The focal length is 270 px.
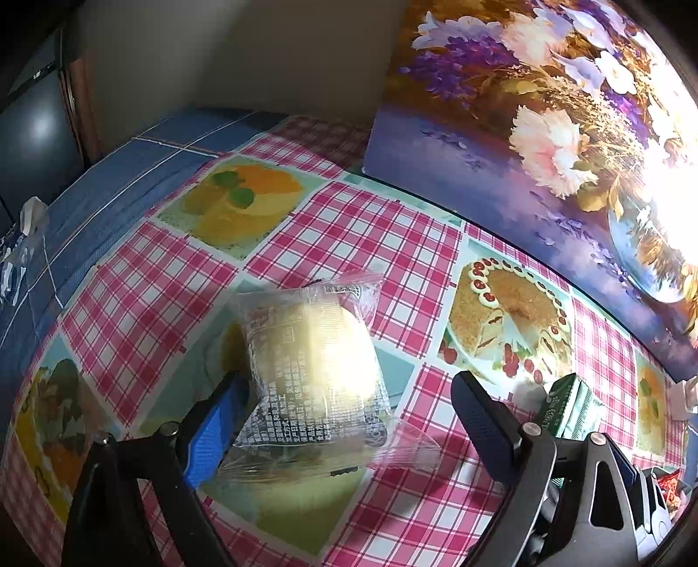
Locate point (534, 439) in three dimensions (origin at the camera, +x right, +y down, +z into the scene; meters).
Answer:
(0.058, 0.044, 0.060)

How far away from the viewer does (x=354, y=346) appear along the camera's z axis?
0.100 m

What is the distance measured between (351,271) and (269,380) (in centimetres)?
9.8

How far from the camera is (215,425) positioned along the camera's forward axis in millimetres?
77

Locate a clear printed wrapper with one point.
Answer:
[312,366]

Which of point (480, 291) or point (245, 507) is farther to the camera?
point (480, 291)

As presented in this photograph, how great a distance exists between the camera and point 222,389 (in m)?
0.091

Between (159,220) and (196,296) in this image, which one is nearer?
(196,296)

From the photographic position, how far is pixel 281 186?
215mm

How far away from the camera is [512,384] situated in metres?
0.138

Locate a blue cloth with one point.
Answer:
(109, 196)

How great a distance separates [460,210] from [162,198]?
27.9cm

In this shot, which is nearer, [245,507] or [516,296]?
[245,507]

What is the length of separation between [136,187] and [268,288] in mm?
229

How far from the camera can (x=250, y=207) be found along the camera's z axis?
197mm

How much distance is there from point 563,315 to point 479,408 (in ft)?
0.528

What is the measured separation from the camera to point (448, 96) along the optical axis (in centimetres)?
15.9

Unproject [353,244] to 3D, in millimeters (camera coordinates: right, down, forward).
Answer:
(4, -38, 184)

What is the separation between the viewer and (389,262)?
178mm
